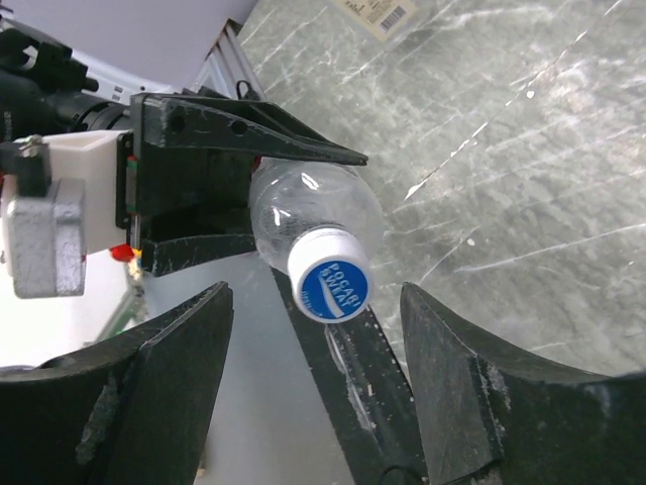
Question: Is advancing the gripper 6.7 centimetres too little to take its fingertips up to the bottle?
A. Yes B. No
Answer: B. No

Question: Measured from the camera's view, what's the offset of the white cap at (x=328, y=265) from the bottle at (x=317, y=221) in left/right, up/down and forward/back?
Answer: Right 0.5 centimetres; down 1.6 centimetres; back 3.6 centimetres.

